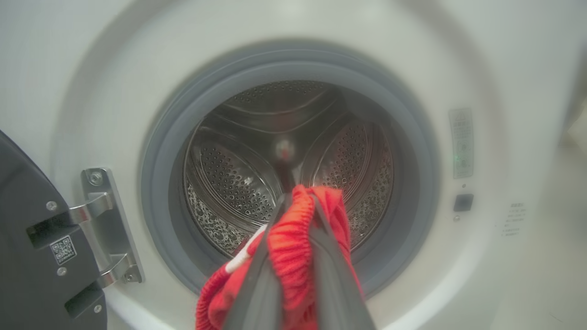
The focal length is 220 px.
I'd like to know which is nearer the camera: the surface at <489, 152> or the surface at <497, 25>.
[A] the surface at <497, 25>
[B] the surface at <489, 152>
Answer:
[A]
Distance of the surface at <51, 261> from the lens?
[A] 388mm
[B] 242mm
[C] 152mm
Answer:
[C]
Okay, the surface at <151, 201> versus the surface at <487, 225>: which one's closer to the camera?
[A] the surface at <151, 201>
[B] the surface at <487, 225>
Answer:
[A]
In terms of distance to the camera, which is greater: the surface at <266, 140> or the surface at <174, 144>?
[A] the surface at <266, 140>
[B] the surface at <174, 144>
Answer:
[A]
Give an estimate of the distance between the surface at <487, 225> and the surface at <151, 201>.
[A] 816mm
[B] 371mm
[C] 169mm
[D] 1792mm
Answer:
[B]
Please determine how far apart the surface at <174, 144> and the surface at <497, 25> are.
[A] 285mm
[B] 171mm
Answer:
[A]
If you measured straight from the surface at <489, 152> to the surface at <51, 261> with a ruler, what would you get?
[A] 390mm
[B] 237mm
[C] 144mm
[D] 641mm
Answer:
[A]
